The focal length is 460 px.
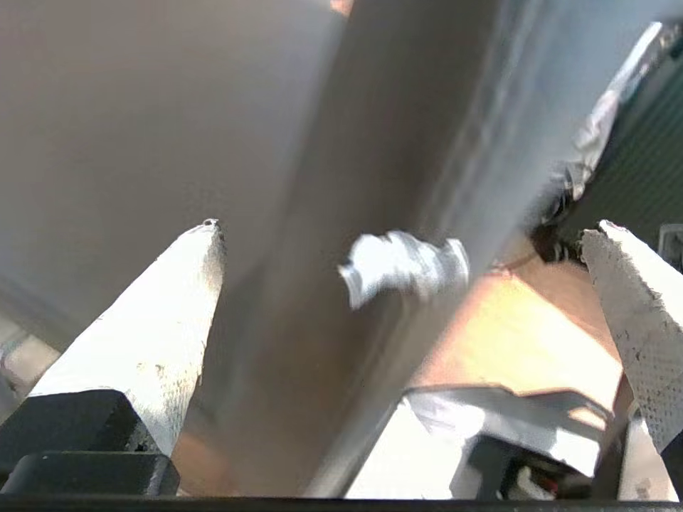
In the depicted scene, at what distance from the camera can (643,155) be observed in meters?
0.697

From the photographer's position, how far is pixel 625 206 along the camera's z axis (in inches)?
29.69

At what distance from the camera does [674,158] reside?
26.79 inches

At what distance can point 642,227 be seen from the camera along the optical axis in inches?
29.74

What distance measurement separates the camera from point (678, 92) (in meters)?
0.634

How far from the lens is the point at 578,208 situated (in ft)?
2.599

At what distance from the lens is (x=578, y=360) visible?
30.69 inches

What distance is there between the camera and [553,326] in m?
0.786
